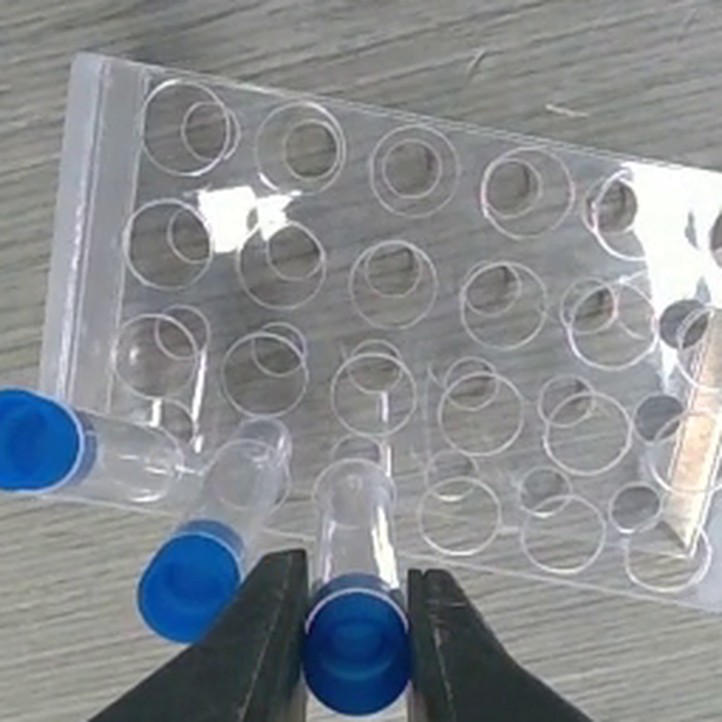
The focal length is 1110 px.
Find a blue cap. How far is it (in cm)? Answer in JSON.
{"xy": [26, 443], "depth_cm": 14.0}
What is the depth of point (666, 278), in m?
0.212
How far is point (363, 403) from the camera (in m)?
0.220
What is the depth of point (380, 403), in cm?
22.0
